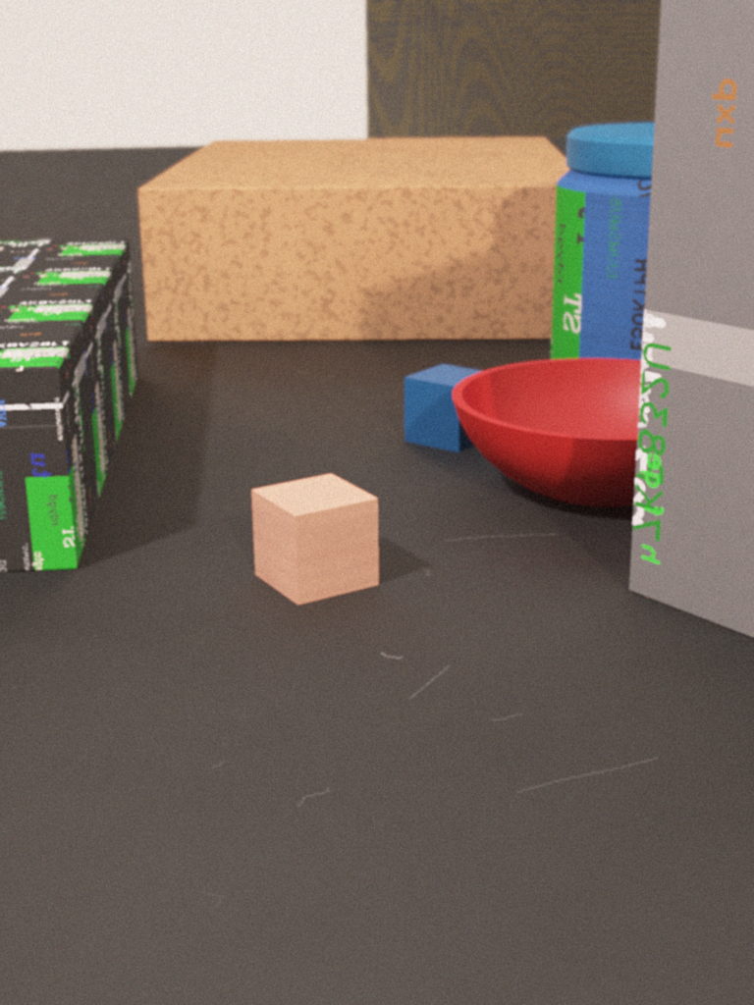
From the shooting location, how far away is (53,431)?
1.238ft

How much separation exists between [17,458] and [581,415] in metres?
0.20

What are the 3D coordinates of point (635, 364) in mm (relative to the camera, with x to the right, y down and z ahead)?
(91, -48, 485)

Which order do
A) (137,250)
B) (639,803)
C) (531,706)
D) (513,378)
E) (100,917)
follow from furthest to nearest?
1. (137,250)
2. (513,378)
3. (531,706)
4. (639,803)
5. (100,917)

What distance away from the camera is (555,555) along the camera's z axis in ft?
1.31

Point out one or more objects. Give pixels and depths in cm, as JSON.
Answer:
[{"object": "block", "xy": [315, 538], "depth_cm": 36.4}]

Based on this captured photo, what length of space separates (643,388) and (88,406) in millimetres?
176

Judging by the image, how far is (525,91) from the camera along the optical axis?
200.51 inches

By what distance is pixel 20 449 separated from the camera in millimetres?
378

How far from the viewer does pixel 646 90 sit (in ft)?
15.22

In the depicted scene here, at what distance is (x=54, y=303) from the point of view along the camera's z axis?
451mm

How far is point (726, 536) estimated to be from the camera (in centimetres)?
34.3

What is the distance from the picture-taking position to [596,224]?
51.7 centimetres

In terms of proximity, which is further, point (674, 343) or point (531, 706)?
point (674, 343)

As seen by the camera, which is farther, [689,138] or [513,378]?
[513,378]

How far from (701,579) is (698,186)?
0.320 ft

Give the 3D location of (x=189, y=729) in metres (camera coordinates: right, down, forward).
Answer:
(-0.041, 0.050, 0.304)

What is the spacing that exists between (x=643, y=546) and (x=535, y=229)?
0.999 ft
